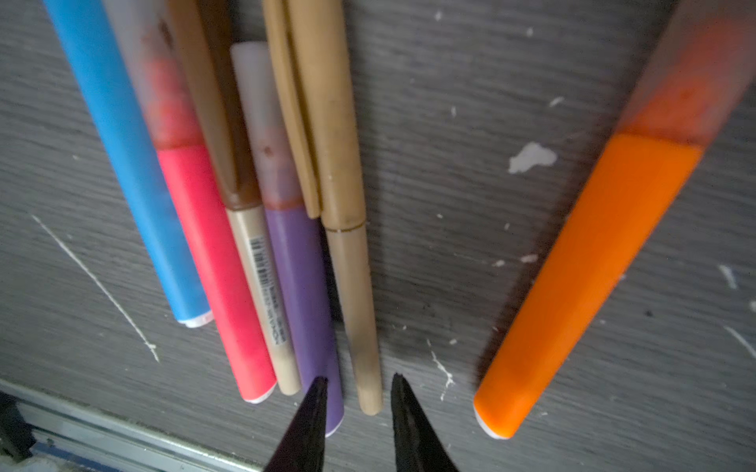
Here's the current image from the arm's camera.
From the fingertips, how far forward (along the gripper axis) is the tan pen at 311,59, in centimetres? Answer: roughly 0.6 centimetres
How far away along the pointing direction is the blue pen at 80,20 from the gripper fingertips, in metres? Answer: roughly 0.016 metres
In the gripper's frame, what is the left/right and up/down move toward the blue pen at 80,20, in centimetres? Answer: 6.4 centimetres left, 10.2 centimetres up
